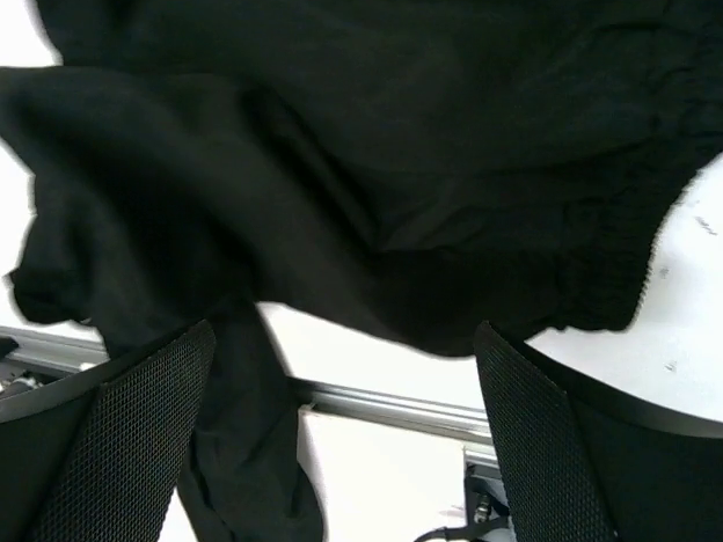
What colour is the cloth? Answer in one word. Black
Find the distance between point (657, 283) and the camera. Around 0.211 m.
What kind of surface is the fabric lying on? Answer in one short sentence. It is lying on a white, flat surface with a few dark marks.
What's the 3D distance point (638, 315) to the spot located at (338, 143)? Around 0.169 m.
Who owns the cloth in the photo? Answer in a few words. Can't tell from the photo.
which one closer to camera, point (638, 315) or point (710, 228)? Point (710, 228).
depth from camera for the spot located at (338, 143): Around 0.213 m.
